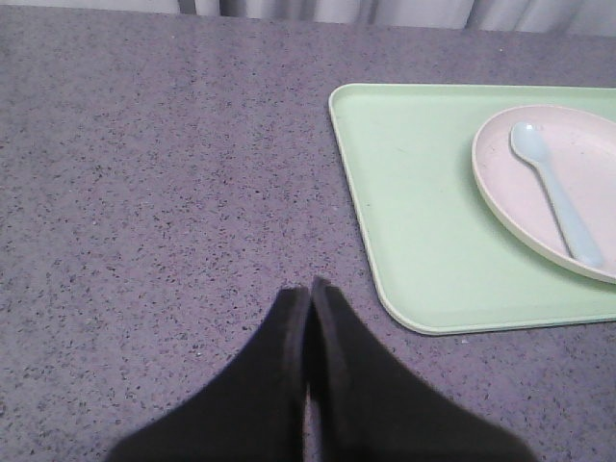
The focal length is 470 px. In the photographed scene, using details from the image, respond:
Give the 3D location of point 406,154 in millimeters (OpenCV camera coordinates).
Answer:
(88, -50, 426)

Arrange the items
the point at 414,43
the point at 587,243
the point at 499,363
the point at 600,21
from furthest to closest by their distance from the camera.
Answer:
the point at 600,21
the point at 414,43
the point at 587,243
the point at 499,363

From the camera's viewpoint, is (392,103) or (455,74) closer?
(392,103)

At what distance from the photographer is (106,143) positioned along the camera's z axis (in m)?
0.392

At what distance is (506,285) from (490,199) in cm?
6.5

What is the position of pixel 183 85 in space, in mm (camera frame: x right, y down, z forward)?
(-121, -120, 456)

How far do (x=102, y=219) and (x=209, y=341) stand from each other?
0.409 feet

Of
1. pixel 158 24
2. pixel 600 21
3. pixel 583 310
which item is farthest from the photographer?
pixel 600 21

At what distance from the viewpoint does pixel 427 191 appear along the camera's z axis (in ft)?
1.306

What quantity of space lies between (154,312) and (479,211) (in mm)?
263

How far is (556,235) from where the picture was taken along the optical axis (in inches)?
14.68

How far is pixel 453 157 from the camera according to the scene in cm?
43.0

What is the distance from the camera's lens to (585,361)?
1.032 ft

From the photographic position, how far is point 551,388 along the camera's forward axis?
0.299 meters

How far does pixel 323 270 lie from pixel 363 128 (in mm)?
166

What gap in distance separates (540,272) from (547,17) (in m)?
0.413

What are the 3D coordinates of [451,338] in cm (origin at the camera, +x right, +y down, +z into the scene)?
(9.5, 8.5, 31.3)

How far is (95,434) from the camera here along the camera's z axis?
252 millimetres

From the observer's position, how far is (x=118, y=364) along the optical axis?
0.910 ft

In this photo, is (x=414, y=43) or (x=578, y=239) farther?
(x=414, y=43)

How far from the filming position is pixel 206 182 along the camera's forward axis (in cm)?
37.8

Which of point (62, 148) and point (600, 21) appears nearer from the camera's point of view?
point (62, 148)

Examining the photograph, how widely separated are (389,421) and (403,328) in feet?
0.853
